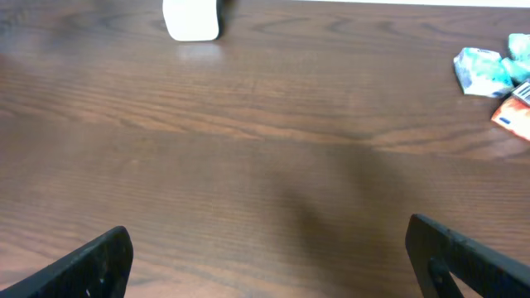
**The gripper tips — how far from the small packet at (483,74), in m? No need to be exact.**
~0.42 meters

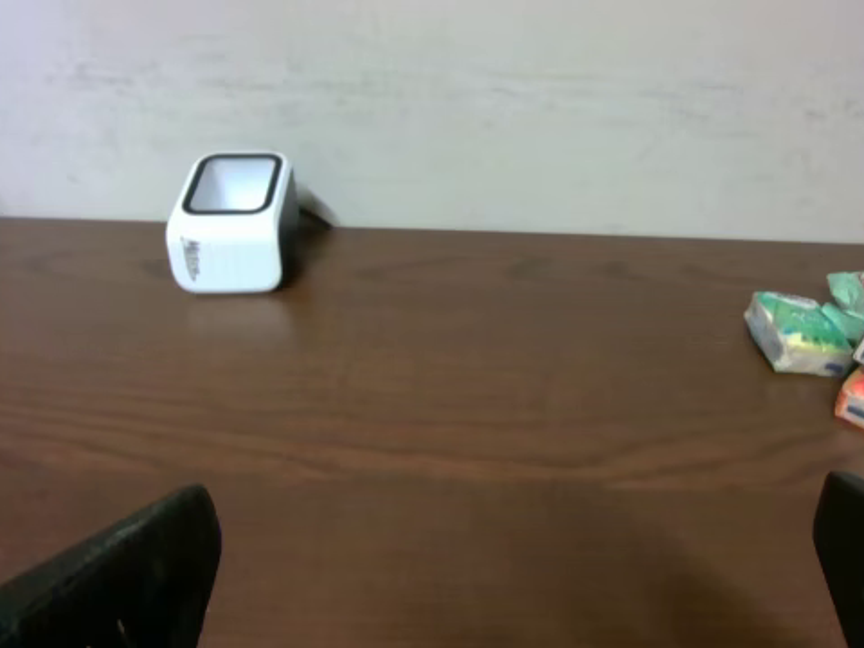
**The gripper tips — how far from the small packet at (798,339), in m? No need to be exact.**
~0.37 meters

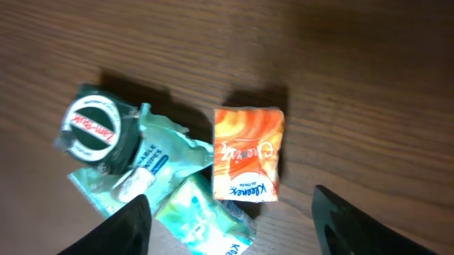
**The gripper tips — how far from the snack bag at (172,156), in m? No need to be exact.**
~0.09 meters

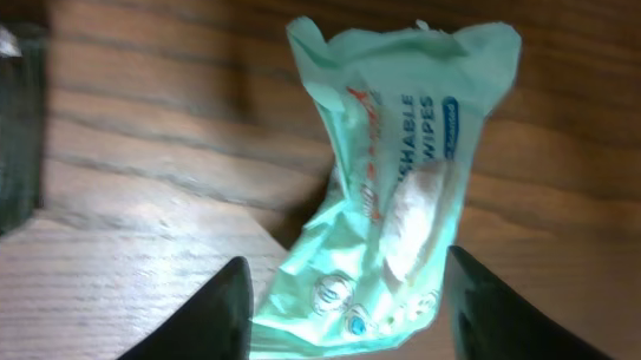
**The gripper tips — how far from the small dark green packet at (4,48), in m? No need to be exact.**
~0.10 meters

